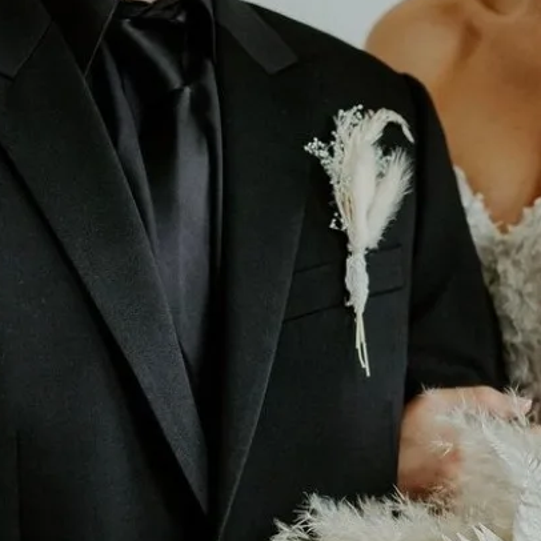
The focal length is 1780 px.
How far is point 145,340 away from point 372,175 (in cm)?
24

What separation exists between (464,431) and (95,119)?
0.38 m

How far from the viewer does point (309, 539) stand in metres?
1.41

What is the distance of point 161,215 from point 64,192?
82 millimetres

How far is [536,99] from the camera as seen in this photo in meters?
1.61

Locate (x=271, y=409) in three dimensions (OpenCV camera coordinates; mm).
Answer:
(0, 110, 1413)

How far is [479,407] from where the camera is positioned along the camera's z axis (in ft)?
4.89

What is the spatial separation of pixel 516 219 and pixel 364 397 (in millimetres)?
252

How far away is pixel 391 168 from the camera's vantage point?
1.49 m

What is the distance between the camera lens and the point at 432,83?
1.62 m

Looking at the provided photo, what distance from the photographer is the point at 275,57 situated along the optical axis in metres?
1.49

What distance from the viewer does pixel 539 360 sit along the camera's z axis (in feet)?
5.11

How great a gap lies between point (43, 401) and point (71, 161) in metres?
0.18

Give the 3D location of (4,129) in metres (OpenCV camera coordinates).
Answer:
(-0.20, -0.11, 1.39)

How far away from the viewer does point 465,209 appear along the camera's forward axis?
1588 millimetres

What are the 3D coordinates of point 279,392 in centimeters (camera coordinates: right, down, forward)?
(1, 10, 142)

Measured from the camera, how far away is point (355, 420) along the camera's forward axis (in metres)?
1.44

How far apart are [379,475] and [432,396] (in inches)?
3.3
